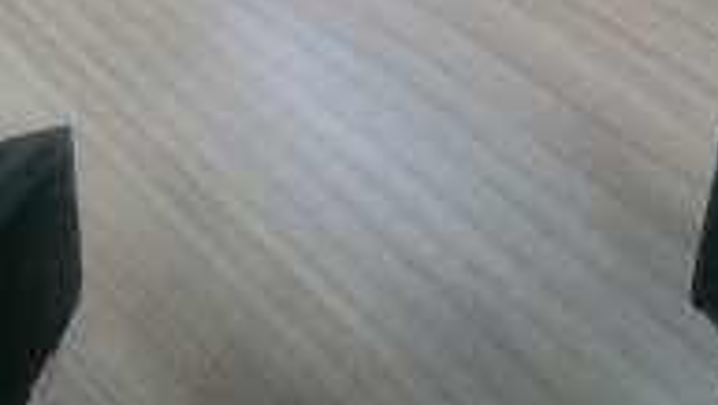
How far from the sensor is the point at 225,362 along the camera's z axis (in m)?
0.129

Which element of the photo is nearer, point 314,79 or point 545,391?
point 545,391

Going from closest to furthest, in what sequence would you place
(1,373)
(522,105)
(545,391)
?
1. (1,373)
2. (545,391)
3. (522,105)

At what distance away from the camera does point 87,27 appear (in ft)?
0.500

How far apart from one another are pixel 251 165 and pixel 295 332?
0.102 feet

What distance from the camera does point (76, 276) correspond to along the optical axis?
0.310ft

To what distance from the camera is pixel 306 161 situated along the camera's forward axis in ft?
0.472

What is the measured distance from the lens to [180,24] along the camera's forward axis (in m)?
0.154

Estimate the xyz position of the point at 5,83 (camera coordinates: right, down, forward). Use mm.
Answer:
(-67, -22, 147)

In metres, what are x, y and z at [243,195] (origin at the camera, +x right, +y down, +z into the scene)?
(-0.020, -0.001, 0.141)

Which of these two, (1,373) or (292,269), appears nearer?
(1,373)

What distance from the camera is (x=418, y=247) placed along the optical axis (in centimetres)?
13.9

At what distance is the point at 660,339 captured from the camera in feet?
0.440

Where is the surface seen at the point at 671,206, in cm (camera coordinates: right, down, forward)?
(5.4, 0.0, 14.4)

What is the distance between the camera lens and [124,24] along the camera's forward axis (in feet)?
0.503

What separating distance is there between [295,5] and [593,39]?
5.8cm

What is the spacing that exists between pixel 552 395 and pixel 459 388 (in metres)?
0.014

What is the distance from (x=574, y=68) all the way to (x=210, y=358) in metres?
0.085

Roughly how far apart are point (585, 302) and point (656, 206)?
0.074ft

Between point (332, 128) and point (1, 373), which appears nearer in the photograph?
point (1, 373)

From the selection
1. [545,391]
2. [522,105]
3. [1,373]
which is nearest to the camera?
[1,373]

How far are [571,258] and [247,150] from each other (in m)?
0.059

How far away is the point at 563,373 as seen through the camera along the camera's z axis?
5.18 inches
